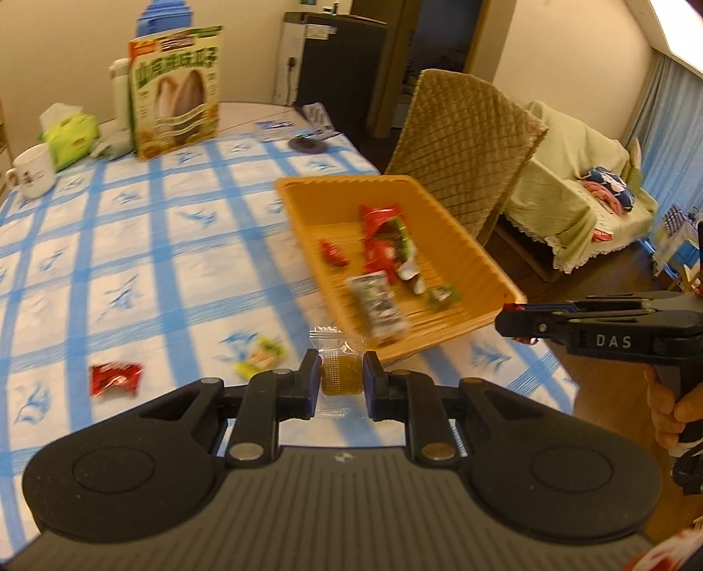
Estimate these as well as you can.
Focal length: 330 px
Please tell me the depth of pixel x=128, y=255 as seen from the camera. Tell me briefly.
The distance from the camera to pixel x=128, y=255 is 14.0 inches.
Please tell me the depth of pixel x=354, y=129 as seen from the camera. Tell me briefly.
The distance from the camera to pixel x=354, y=129 is 44.9 inches.
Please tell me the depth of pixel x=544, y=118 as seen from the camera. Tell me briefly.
The distance from the camera to pixel x=544, y=118 is 59.9 inches.
